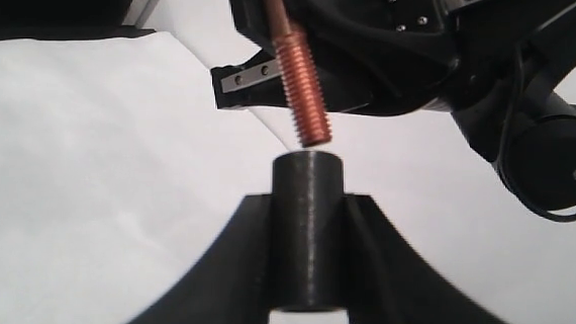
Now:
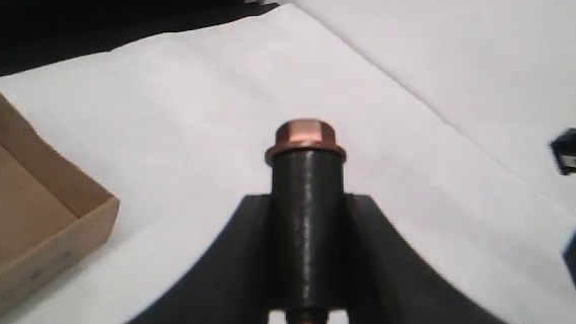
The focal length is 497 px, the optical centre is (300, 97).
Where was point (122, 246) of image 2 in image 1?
out of view
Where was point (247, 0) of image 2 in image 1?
[123, 23]
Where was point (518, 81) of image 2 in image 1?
[357, 127]
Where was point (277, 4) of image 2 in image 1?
[153, 30]
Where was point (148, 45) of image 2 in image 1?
[6, 47]
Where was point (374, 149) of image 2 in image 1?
[222, 173]
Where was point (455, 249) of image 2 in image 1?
hidden
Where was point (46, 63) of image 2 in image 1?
out of view
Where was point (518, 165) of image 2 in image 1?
hidden
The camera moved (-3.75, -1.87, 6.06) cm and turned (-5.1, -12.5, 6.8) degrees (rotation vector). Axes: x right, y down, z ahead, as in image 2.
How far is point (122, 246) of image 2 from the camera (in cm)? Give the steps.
In image 1: out of view, so can't triangulate
Depth ≈ 36.5 cm
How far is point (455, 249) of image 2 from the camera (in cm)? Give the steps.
In image 1: hidden, so can't triangulate
Depth ≈ 51.9 cm
